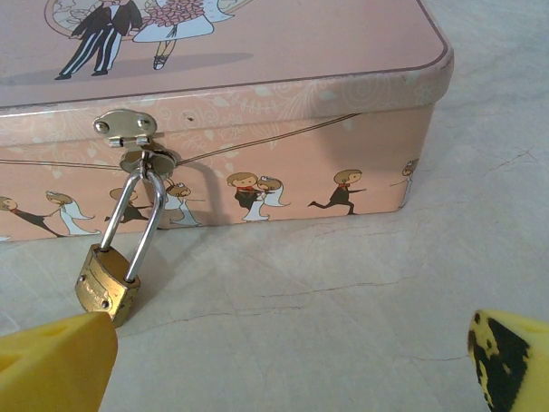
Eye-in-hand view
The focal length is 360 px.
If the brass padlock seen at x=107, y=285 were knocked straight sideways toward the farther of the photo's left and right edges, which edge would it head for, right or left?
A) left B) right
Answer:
B
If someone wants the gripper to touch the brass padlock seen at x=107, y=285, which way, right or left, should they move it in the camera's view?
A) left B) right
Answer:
A
